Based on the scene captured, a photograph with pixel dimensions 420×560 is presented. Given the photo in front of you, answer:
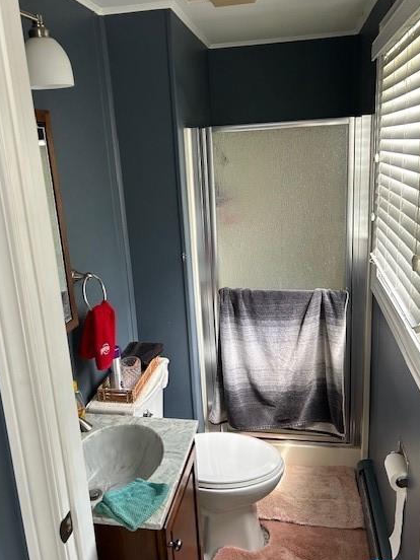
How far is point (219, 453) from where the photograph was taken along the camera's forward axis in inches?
86.9

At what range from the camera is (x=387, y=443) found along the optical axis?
2.03m

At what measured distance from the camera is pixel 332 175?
2412 millimetres

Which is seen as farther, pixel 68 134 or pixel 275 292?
pixel 275 292

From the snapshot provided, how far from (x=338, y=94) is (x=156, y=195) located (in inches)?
52.1

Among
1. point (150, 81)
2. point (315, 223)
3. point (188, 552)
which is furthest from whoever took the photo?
point (315, 223)

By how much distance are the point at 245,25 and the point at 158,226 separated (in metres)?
1.08

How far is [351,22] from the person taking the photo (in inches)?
99.5

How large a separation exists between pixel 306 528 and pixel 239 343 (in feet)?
3.02

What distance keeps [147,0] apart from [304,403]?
6.73 feet

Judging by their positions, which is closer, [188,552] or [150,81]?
[188,552]

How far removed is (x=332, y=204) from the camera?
8.02 feet

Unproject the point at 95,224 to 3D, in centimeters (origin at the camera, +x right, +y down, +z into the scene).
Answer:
(-46, -22, 203)

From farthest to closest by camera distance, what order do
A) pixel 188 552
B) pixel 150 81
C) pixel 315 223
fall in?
pixel 315 223
pixel 150 81
pixel 188 552

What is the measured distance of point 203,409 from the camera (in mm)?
2742

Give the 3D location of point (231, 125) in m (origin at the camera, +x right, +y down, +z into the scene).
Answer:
(0.12, -0.83, 2.70)

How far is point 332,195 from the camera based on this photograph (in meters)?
2.44

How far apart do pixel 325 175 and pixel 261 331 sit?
2.80 feet

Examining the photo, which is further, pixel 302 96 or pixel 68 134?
pixel 302 96

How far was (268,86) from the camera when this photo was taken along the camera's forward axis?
9.49ft

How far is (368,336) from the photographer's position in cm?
242

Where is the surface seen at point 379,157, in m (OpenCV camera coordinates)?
(0.71, -0.51, 2.10)

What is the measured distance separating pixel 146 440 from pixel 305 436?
1352 millimetres
